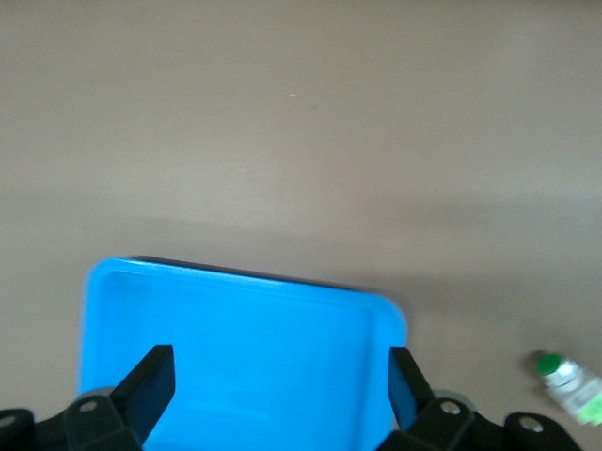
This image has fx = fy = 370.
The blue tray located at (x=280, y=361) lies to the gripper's left.
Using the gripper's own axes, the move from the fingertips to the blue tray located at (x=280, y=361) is 0.015 m to the left, 0.099 m down and 0.219 m forward.
